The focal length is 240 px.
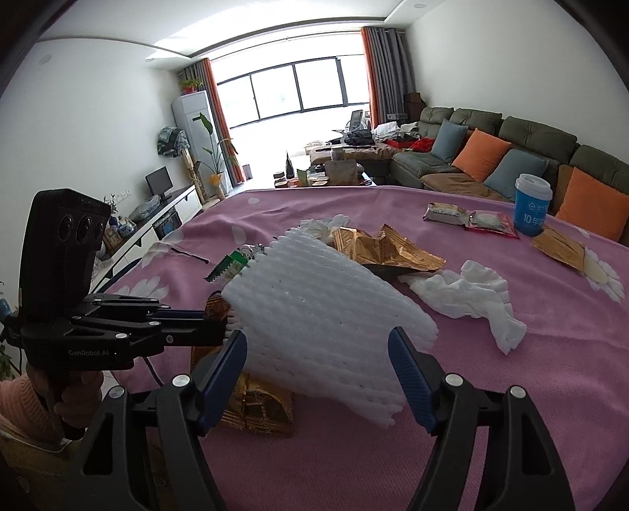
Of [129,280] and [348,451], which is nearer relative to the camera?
[348,451]

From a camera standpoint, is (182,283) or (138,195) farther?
(138,195)

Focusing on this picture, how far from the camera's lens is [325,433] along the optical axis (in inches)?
4.74

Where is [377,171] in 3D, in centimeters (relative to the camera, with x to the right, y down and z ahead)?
(61.2, -101.7, 222.5)

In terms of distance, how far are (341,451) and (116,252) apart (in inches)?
79.51

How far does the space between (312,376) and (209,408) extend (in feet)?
0.214

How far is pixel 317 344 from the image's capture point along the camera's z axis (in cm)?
12.4

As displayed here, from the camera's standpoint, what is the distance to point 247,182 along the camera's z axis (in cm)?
361.2

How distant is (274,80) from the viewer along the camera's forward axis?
3648 mm

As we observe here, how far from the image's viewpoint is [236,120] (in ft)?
13.452

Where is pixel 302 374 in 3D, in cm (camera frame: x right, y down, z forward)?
(-0.8, 5.5, 12.2)

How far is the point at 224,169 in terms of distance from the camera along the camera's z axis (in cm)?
316.8

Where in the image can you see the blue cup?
(532, 204)

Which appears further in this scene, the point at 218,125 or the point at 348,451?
the point at 218,125

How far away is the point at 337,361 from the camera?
0.121m

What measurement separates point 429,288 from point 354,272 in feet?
0.225

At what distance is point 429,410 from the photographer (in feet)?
0.201

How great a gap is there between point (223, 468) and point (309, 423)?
66 mm
